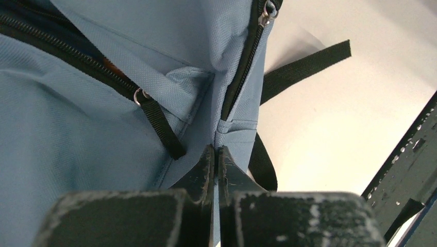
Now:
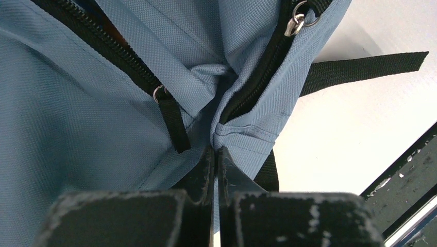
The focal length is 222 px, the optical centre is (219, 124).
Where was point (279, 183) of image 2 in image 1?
hidden
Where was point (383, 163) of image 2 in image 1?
hidden
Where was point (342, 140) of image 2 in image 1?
[310, 183]
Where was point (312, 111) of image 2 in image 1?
[281, 161]
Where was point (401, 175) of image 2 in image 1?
hidden
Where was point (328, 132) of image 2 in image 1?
[296, 178]
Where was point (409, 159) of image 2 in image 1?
[369, 196]
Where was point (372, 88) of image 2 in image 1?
[327, 139]
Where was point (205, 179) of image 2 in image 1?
on the gripper
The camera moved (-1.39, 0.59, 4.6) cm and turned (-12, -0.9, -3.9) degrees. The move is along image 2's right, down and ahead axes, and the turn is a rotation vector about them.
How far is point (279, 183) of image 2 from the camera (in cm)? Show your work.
Same point in image 1: hidden, so can't triangulate
Estimated depth ≈ 21.2 cm
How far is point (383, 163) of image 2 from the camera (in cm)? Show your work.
Same point in image 1: hidden, so can't triangulate
Estimated depth ≈ 21.3 cm
